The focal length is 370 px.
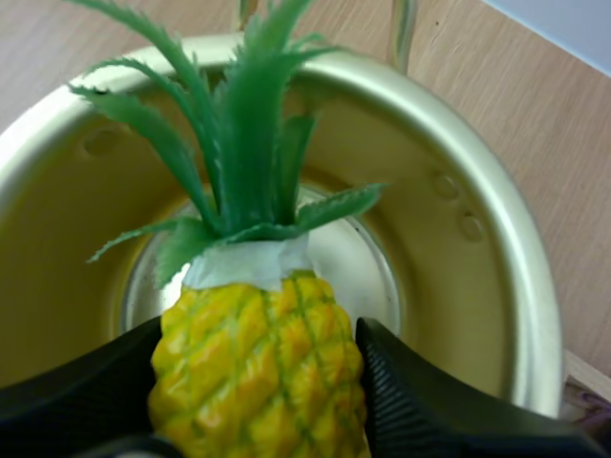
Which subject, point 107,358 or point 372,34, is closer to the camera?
point 107,358

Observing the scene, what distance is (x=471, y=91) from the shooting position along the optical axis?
190mm

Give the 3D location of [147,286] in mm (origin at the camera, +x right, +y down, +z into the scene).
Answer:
(-68, 23, 155)

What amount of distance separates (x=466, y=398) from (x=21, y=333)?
0.122 m

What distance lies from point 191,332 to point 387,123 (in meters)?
0.081

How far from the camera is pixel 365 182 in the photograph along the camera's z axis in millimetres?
147

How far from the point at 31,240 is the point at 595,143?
0.812 ft

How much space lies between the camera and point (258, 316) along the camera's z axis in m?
0.085

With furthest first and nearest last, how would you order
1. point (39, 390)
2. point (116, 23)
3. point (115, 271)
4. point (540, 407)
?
1. point (116, 23)
2. point (115, 271)
3. point (540, 407)
4. point (39, 390)

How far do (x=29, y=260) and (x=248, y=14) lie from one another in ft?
0.512

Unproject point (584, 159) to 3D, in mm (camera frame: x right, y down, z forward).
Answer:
(140, -37, 186)

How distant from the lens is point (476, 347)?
115 millimetres

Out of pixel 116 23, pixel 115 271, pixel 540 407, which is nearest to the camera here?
pixel 540 407

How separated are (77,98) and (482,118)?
17.6 cm

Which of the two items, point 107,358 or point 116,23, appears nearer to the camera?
point 107,358

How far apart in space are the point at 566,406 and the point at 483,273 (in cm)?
8.8

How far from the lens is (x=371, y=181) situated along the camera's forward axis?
0.144 m

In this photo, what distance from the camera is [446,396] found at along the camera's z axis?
0.223 ft

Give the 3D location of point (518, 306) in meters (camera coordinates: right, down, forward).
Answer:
(0.056, 0.020, 0.098)

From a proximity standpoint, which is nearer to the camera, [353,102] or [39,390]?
[39,390]

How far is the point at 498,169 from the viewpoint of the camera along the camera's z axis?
0.101 meters

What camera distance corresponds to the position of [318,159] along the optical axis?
0.149 meters

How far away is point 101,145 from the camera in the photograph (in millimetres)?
113
